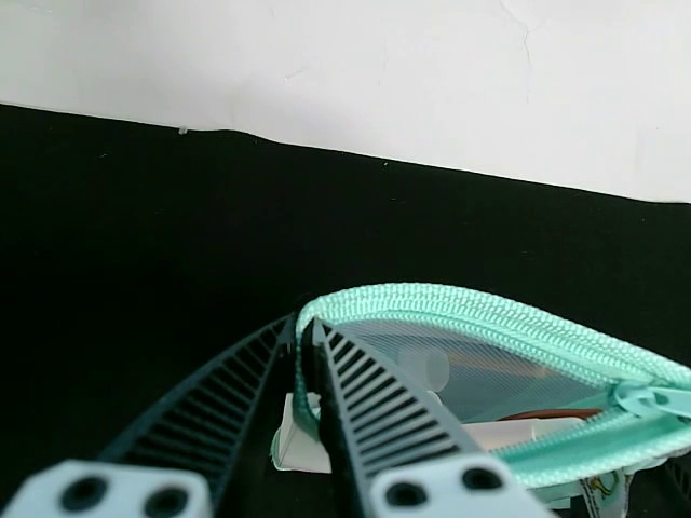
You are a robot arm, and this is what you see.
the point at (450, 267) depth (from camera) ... 0.263 meters.
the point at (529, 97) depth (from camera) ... 0.281 meters.
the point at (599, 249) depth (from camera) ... 0.277 meters.
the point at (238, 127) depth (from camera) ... 0.251 meters.
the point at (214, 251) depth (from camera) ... 0.242 meters.
